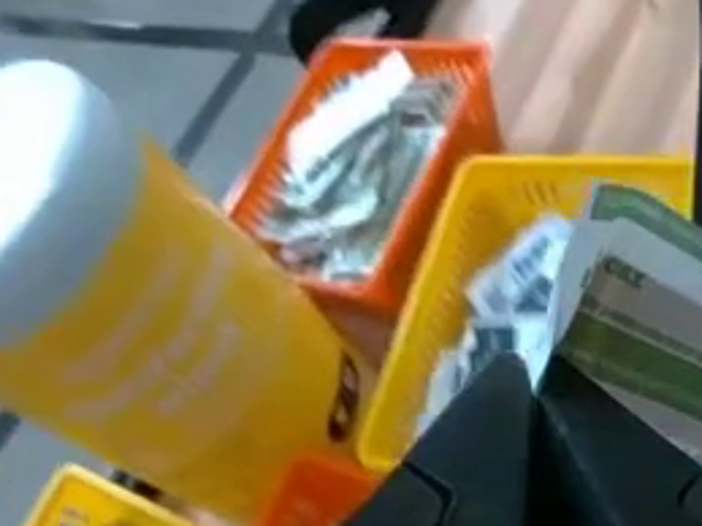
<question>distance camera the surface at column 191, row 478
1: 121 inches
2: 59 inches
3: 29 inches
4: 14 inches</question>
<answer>4</answer>
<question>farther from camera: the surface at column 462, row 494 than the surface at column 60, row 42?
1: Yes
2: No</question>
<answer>2</answer>
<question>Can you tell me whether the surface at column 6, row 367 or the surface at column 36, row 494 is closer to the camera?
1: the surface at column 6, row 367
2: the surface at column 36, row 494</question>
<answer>1</answer>
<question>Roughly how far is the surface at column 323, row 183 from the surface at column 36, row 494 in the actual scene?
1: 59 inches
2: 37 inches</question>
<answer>1</answer>
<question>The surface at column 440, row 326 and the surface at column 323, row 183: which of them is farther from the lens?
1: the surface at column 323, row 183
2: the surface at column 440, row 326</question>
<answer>1</answer>
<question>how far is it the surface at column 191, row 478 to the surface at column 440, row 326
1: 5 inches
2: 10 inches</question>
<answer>1</answer>
